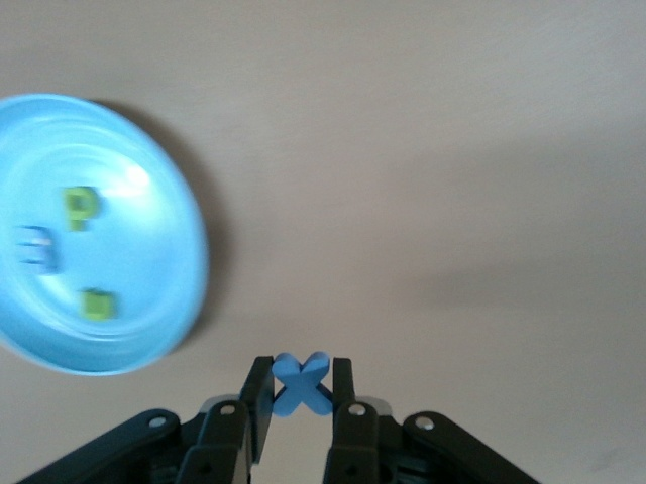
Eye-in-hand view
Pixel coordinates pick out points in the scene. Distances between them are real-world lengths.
If I drew a straight line from the point at (560, 367) to the point at (299, 229), how long would it be? A rough figure will do.

0.21 metres

Report the depth value at the point at (560, 367). A rough figure will do.

0.27 metres

What's the camera depth reading for the point at (267, 15)? A rough figure will do.

0.24 metres

